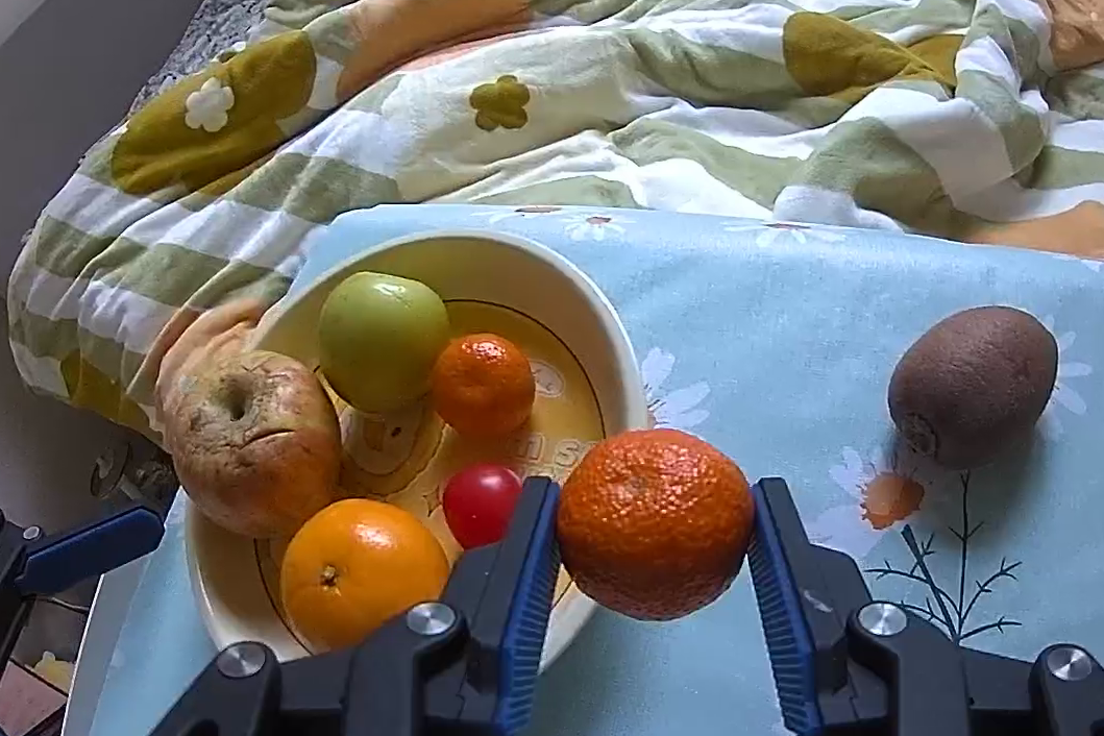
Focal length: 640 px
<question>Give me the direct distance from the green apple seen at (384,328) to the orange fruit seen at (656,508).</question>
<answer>~15.6 centimetres</answer>
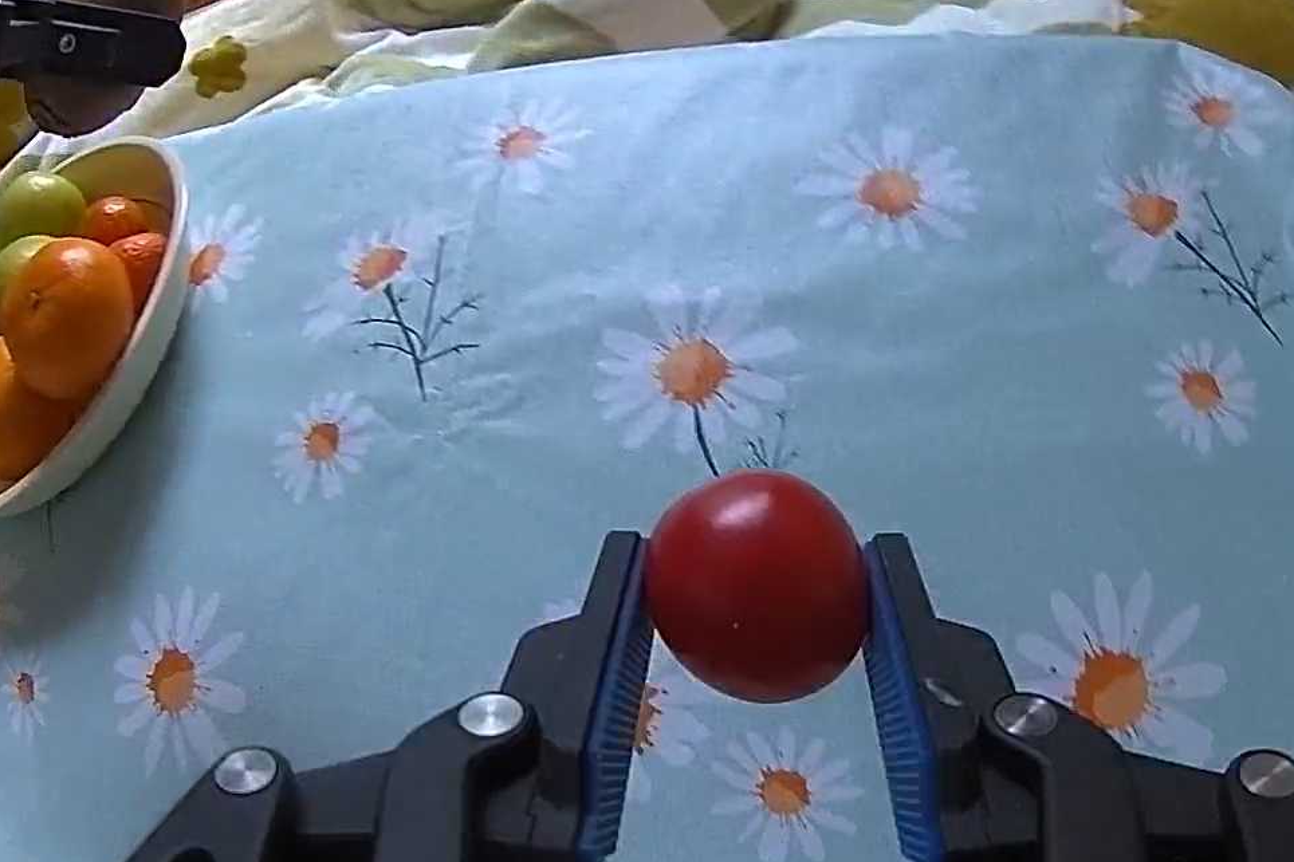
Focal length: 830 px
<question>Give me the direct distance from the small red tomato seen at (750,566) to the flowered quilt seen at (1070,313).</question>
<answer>~19.2 centimetres</answer>
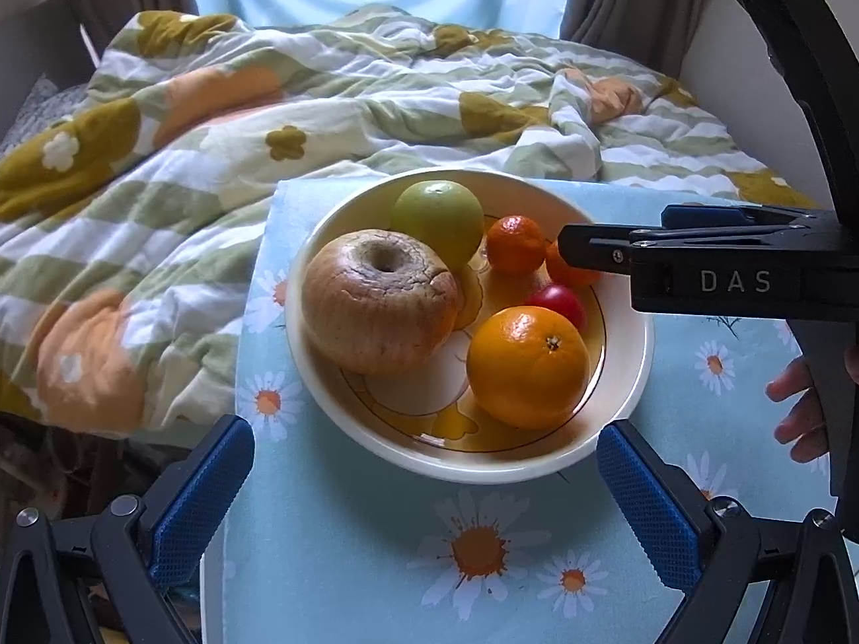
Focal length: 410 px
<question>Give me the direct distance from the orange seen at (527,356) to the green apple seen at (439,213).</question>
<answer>~9.4 centimetres</answer>
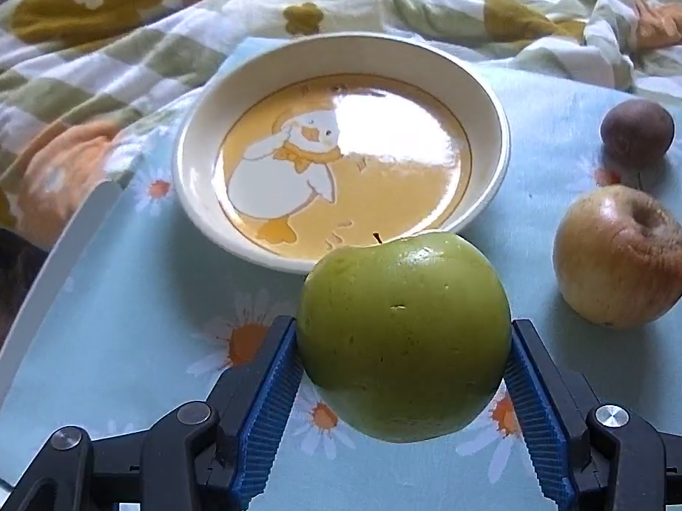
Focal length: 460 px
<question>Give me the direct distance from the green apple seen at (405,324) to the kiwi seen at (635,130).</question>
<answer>~25.3 centimetres</answer>
